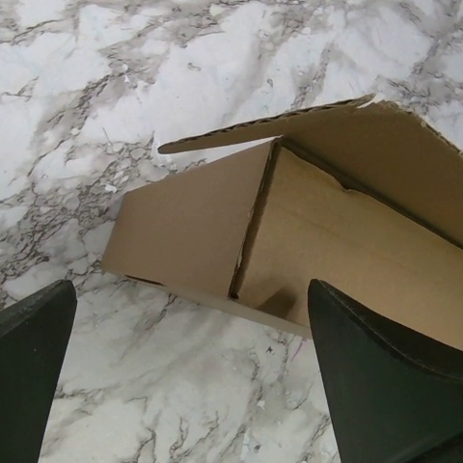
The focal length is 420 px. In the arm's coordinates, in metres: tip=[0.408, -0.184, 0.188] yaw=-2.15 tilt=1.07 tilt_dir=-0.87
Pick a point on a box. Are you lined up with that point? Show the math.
Box: pixel (355, 204)
Where the gripper would land if lowered vertically: (85, 290)
Gap right in the picture ≈ 0.066 m
Gap up in the picture ≈ 0.034 m
Picture right, in the arm's axes = (cos(yaw), sin(yaw)) = (cos(-2.15), sin(-2.15)) = (-0.547, -0.837)
Picture up, in the arm's axes = (-sin(yaw), cos(yaw)) = (0.837, -0.547)
Move = gap right × picture right + gap up × picture up = 0.066 × (-0.547, -0.837) + 0.034 × (0.837, -0.547) = (-0.008, -0.074) m
Goal = tip + move = (0.408, -0.184) + (-0.008, -0.074) = (0.400, -0.258) m
Distance to move = √((-0.008)² + (-0.074)²) = 0.074 m
Lined up (within 0.02 m)? 0.074 ≥ 0.02, so no
